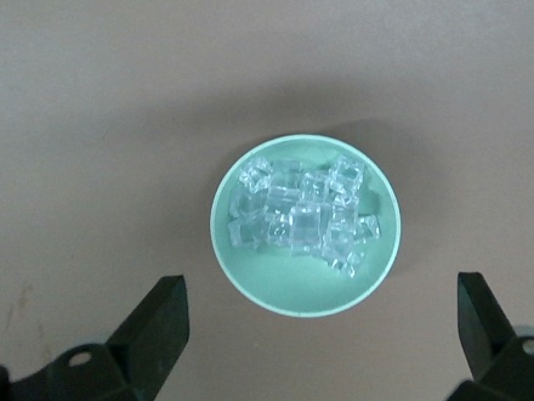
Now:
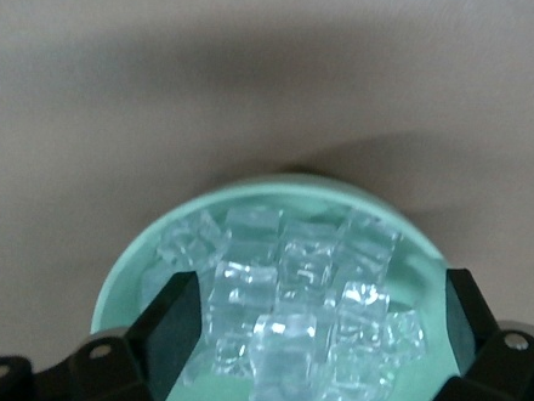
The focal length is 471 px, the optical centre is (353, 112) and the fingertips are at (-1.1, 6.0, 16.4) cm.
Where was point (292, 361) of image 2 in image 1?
[310, 222]
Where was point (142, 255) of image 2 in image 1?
[231, 180]
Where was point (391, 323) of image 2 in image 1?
[361, 222]
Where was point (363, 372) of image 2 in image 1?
[348, 248]
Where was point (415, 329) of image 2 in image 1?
[374, 225]
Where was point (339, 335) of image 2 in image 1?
[333, 222]
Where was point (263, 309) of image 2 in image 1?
[293, 204]
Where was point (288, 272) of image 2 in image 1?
[305, 189]
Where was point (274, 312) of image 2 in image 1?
[299, 204]
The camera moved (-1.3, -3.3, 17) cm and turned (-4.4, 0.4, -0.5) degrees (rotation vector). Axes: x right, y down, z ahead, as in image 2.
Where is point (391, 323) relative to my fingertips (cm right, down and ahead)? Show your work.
Match in image 1: (361, 222)
Lens distortion: small
Without the rotation = (361, 222) rotated by (4.4, -0.4, 0.5) degrees = (357, 184)
Parallax in y = 184 − 323 = -139 px
Pixels from centre = 184 − 112 = 72 px
Depth = (focal length × move down − pixels from centre × move ahead) / parallax = (471 × (-3.3) − 72 × 17) / (-139) = (-1554.3 − 1224) / (-139) = -2778.3 / (-139) = 20.0 cm
Right of the camera = (x − centre x) × depth / focal length = (391 − 353) × 20.0 / 471 = 1.6 cm
Down from the camera = (y − centre y) × depth / focal length = (323 − 112) × 20.0 / 471 = 9.0 cm
Offset = (right, down, depth) − fingertips = (1.6, 9.0, 20.0) − (-1.1, 6.0, 16.4) = (2.7, 3.0, 3.6) cm
Between the fingers? no
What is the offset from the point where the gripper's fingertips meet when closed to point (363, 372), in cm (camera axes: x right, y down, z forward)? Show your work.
Match in image 1: (348, 248)
Lens distortion: small
Without the rotation = (348, 248) rotated by (4.4, -0.4, 0.5) degrees = (344, 210)
Parallax in y = 210 − 372 = -162 px
Pixels from centre = 210 − 112 = 98 px
Depth = (focal length × move down − pixels from centre × move ahead) / parallax = (471 × (-3.3) − 98 × 17) / (-162) = (-1554.3 − 1666) / (-162) = -3220.3 / (-162) = 19.9 cm
Right of the camera = (x − centre x) × depth / focal length = (363 − 353) × 19.9 / 471 = 0.4 cm
Down from the camera = (y − centre y) × depth / focal length = (372 − 112) × 19.9 / 471 = 11.0 cm
Offset = (right, down, depth) − fingertips = (0.4, 11.0, 19.9) − (-1.1, 6.0, 16.4) = (1.5, 5.0, 3.5) cm
Between the fingers? no
